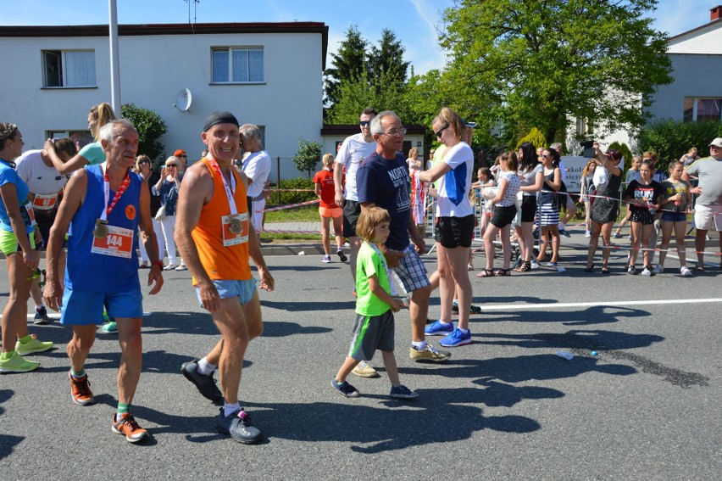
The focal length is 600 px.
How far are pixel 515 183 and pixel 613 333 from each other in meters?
3.35

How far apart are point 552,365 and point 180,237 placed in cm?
319

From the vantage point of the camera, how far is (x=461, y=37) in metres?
25.9

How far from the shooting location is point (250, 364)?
4926 millimetres

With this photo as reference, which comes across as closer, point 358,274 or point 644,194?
point 358,274

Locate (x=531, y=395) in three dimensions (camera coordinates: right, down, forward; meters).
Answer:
(1.20, 1.09, 4.22)

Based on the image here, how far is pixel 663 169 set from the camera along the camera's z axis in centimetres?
2652

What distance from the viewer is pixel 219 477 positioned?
3123 millimetres

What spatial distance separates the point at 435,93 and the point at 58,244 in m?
24.4

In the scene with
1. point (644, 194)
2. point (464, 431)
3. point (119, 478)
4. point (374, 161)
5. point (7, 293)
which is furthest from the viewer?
point (644, 194)

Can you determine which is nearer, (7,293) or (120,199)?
(120,199)

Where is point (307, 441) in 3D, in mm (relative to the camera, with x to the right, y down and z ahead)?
(-318, 1186, 3537)

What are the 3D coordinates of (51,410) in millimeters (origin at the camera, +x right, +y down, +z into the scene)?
(-2067, 1131, 3998)

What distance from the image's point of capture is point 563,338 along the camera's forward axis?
18.5ft

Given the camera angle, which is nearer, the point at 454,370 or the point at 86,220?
the point at 86,220

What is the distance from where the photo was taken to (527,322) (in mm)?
6203

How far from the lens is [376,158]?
4668 millimetres

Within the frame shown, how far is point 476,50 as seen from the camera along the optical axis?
80.3 ft

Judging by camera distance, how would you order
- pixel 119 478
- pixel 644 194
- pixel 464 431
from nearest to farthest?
pixel 119 478
pixel 464 431
pixel 644 194

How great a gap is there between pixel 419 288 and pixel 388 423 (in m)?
1.27

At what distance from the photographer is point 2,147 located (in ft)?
15.3

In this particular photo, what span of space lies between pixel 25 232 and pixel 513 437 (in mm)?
3852

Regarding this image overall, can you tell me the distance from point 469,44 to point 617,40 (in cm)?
592
